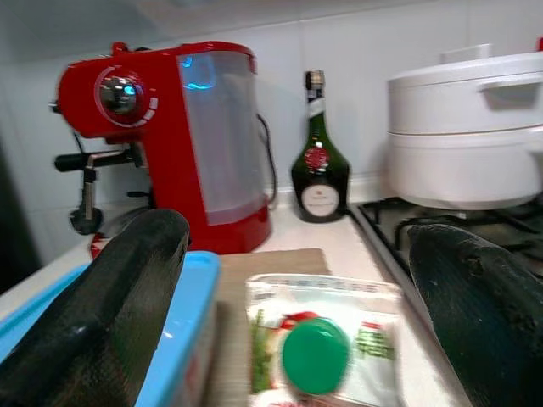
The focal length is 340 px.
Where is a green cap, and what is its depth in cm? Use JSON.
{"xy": [316, 352], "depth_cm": 14.9}
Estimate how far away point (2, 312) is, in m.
0.415
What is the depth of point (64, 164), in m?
0.551
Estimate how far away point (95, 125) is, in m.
0.447
